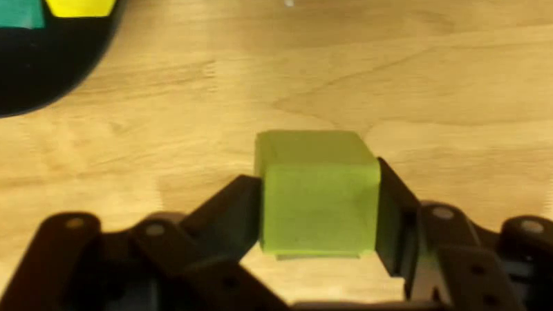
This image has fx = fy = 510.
Which is at a greater distance from the camera, the surface at (349, 249) or the surface at (447, 262)?
The surface at (349, 249)
Which one is less deep in the scene, the surface at (516, 146) or the surface at (101, 280)?
The surface at (101, 280)
How much distance separates the camera from the surface at (395, 202) (cm)?
14.6 cm
Distance, the surface at (349, 249) to the surface at (101, 280) (cm)?
7.6 cm
Looking at this photo, what's the depth of the surface at (124, 303) (cm)?
9.6 cm
So how far away from us is the surface at (420, 104) in this picture (cm)?
32.9 cm
